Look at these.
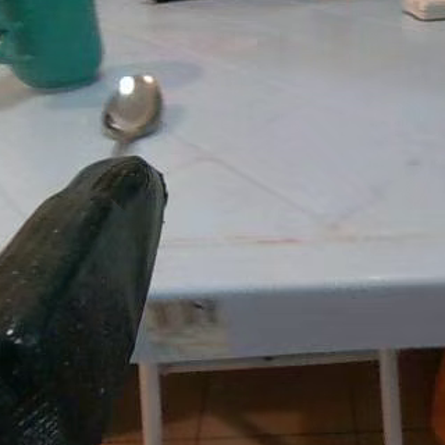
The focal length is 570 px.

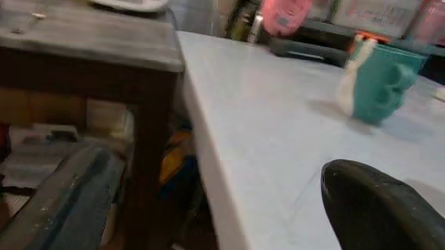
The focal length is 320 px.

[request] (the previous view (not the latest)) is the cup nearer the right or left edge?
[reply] left
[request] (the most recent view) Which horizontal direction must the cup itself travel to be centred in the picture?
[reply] left
